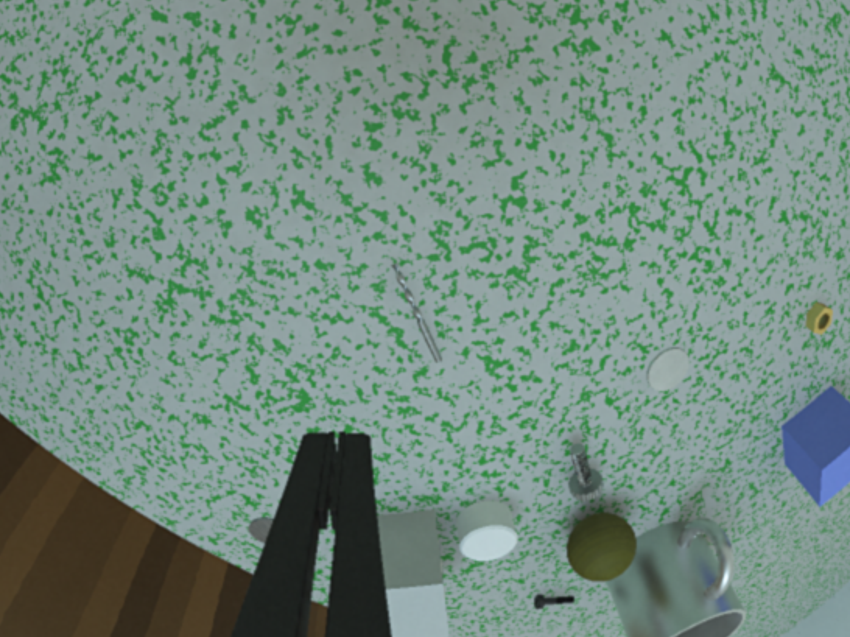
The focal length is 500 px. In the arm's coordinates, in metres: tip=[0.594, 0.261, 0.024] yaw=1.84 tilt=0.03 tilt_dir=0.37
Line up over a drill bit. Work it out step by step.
Drill bit: at (417, 316)
Spot straight below the gripper: (359, 258)
Gap right in the image ≈ 0.023 m
Gap up in the image ≈ -0.025 m
Image right, in the arm's axes = (cos(yaw), sin(yaw)) = (cos(1.84), sin(1.84)) = (-0.266, 0.964)
Image up, in the arm's axes = (-sin(yaw), cos(yaw)) = (-0.964, -0.266)
Move = gap right × image right + gap up × image up = 0.023 × (-0.266, 0.964) + (-0.025) × (-0.964, -0.266) = (0.018, 0.029) m
Target = tip + move = (0.594, 0.261) + (0.018, 0.029) = (0.612, 0.290) m
Length of the move = √(0.018² + 0.029²) = 0.034 m
Lined up already (within 0.02 m)? 0.034 ≥ 0.02, so no
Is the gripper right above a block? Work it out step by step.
Block: at (413, 577)
Spot straight below the gripper: (359, 258)
Gap right in the image ≈ 0.022 m
Gap up in the image ≈ -0.148 m
Image right, in the arm's axes = (cos(yaw), sin(yaw)) = (cos(1.84), sin(1.84)) = (-0.266, 0.964)
Image up, in the arm's axes = (-sin(yaw), cos(yaw)) = (-0.964, -0.266)
Move = gap right × image right + gap up × image up = 0.022 × (-0.266, 0.964) + (-0.148) × (-0.964, -0.266) = (0.137, 0.061) m
Target = tip + move = (0.594, 0.261) + (0.137, 0.061) = (0.731, 0.322) m
Length of the move = √(0.137² + 0.061²) = 0.150 m
Lined up (within 0.02 m)? 0.150 ≥ 0.02, so no
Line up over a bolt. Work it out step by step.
Bolt: at (584, 477)
Spot straight below the gripper: (359, 258)
Gap right in the image ≈ 0.113 m
Gap up in the image ≈ -0.116 m
Image right, in the arm's axes = (cos(yaw), sin(yaw)) = (cos(1.84), sin(1.84)) = (-0.266, 0.964)
Image up, in the arm's axes = (-sin(yaw), cos(yaw)) = (-0.964, -0.266)
Move = gap right × image right + gap up × image up = 0.113 × (-0.266, 0.964) + (-0.116) × (-0.964, -0.266) = (0.082, 0.140) m
Target = tip + move = (0.594, 0.261) + (0.082, 0.140) = (0.676, 0.401) m
Length of the move = √(0.082² + 0.140²) = 0.162 m
Lined up already (within 0.02 m)? 0.162 ≥ 0.02, so no
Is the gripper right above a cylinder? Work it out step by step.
Cylinder: at (486, 530)
Spot straight below the gripper: (359, 258)
Gap right in the image ≈ 0.061 m
Gap up in the image ≈ -0.142 m
Image right, in the arm's axes = (cos(yaw), sin(yaw)) = (cos(1.84), sin(1.84)) = (-0.266, 0.964)
Image up, in the arm's axes = (-sin(yaw), cos(yaw)) = (-0.964, -0.266)
Move = gap right × image right + gap up × image up = 0.061 × (-0.266, 0.964) + (-0.142) × (-0.964, -0.266) = (0.121, 0.097) m
Target = tip + move = (0.594, 0.261) + (0.121, 0.097) = (0.715, 0.358) m
Length of the move = √(0.121² + 0.097²) = 0.155 m
Lined up (within 0.02 m)? 0.155 ≥ 0.02, so no
